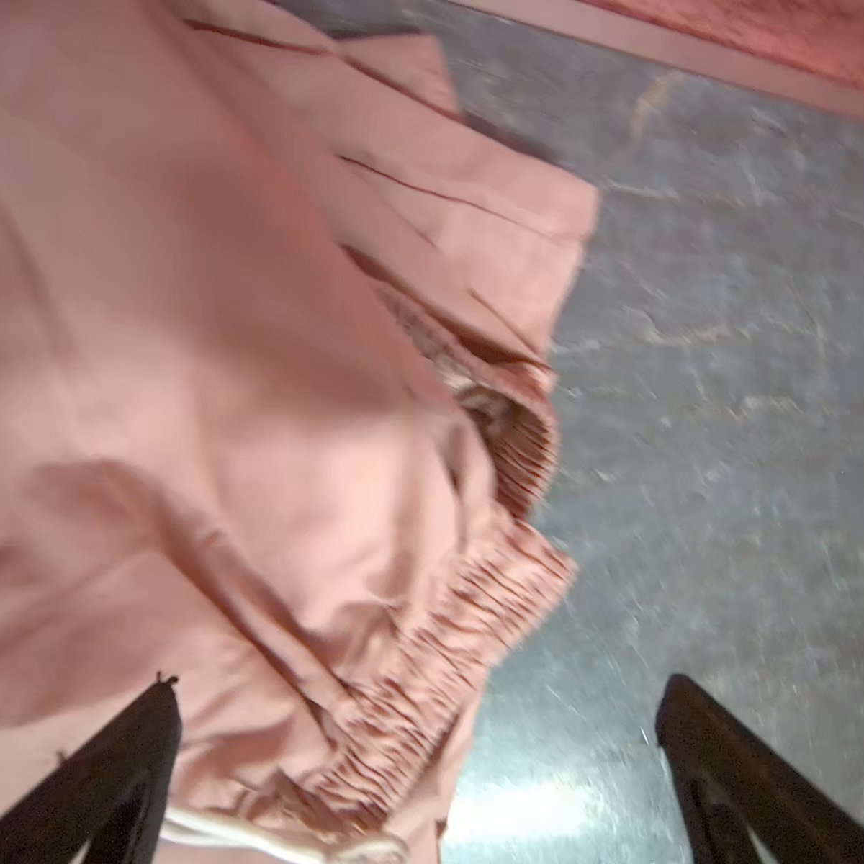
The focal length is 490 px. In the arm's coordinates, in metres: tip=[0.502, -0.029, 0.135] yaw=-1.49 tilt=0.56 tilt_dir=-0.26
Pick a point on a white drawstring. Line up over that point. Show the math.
White drawstring: at (191, 829)
Going straight down, the gripper lands at: (366, 595)
Error right in the image ≈ -0.057 m
Error up in the image ≈ -0.067 m
Image right, in the arm's axes = (cos(yaw), sin(yaw)) = (cos(-1.49), sin(-1.49)) = (0.081, -0.997)
Image up, in the arm's axes = (-sin(yaw), cos(yaw)) = (0.997, 0.081)
Move = error right × image right + error up × image up = -0.057 × (0.081, -0.997) + (-0.067) × (0.997, 0.081) = (-0.071, 0.051) m
Target = tip + move = (0.502, -0.029) + (-0.071, 0.051) = (0.431, 0.022) m
Length of the move = √((-0.071)² + 0.051²) = 0.087 m
Lined up to begin with (within 0.02 m)? 0.087 ≥ 0.02, so no
